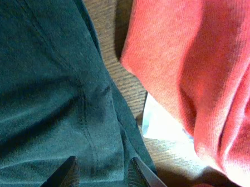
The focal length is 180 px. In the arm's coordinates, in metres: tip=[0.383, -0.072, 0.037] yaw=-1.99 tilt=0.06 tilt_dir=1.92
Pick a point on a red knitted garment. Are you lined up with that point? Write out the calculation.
Red knitted garment: at (205, 73)
Where the gripper would land: (105, 125)
Error right in the image ≈ 0.053 m
Error up in the image ≈ 0.042 m
Image right, in the arm's axes = (cos(yaw), sin(yaw)) = (cos(-1.99), sin(-1.99)) = (-0.407, -0.913)
Image up, in the arm's axes = (-sin(yaw), cos(yaw)) = (0.913, -0.407)
Move = error right × image right + error up × image up = 0.053 × (-0.407, -0.913) + 0.042 × (0.913, -0.407) = (0.017, -0.065) m
Target = tip + move = (0.383, -0.072) + (0.017, -0.065) = (0.400, -0.137) m
Distance to move = √(0.017² + (-0.065)²) = 0.067 m
Lined up (within 0.02 m)? 0.067 ≥ 0.02, so no
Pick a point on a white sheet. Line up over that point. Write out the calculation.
White sheet: at (160, 125)
Where the gripper would land: (105, 125)
Error right in the image ≈ 0.040 m
Error up in the image ≈ -0.002 m
Image right, in the arm's axes = (cos(yaw), sin(yaw)) = (cos(-1.99), sin(-1.99)) = (-0.407, -0.913)
Image up, in the arm's axes = (-sin(yaw), cos(yaw)) = (0.913, -0.407)
Move = error right × image right + error up × image up = 0.040 × (-0.407, -0.913) + (-0.002) × (0.913, -0.407) = (-0.018, -0.036) m
Target = tip + move = (0.383, -0.072) + (-0.018, -0.036) = (0.365, -0.108) m
Distance to move = √((-0.018)² + (-0.036)²) = 0.040 m
Lined up before moving (within 0.02 m)? 0.040 ≥ 0.02, so no
